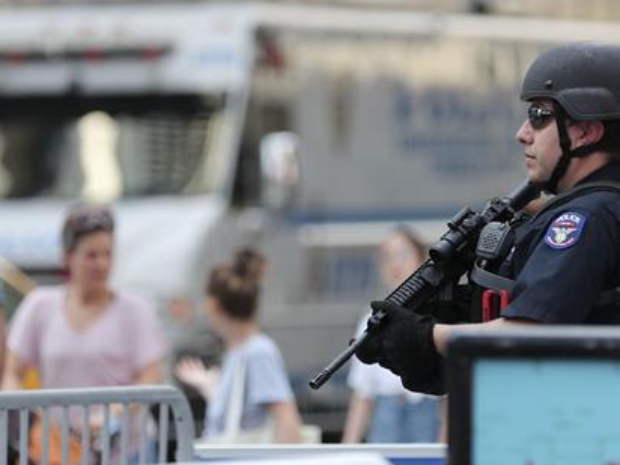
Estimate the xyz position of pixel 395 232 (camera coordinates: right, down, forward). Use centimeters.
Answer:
(41, 0, 2464)

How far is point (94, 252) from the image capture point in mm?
18954

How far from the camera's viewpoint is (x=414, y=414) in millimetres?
22539

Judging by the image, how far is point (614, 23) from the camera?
43.5 metres

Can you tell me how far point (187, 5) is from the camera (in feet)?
114

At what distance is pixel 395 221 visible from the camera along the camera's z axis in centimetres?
3700

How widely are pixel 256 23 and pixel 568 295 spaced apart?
24.2m

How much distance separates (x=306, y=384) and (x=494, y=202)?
23.3 meters

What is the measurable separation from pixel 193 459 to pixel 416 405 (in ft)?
31.1

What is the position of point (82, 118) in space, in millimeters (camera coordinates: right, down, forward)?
(-1508, -756, 34200)

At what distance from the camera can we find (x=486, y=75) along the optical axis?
39.4 meters

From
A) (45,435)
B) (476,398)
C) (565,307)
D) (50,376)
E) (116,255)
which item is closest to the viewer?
(476,398)

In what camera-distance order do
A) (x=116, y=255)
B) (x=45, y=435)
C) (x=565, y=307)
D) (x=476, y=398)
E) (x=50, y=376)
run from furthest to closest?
(x=116, y=255), (x=50, y=376), (x=45, y=435), (x=565, y=307), (x=476, y=398)

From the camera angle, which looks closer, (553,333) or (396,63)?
(553,333)

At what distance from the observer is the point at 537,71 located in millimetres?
10708

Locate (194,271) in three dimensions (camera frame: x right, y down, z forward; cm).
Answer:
(-72, 25, 3241)

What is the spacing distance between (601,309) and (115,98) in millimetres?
23877

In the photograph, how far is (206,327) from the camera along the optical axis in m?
32.3

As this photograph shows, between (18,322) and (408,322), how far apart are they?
895cm

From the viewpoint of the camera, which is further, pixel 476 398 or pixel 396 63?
pixel 396 63

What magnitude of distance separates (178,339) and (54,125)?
10.1ft

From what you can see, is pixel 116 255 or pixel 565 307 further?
pixel 116 255

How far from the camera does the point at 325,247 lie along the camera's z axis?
3497 centimetres
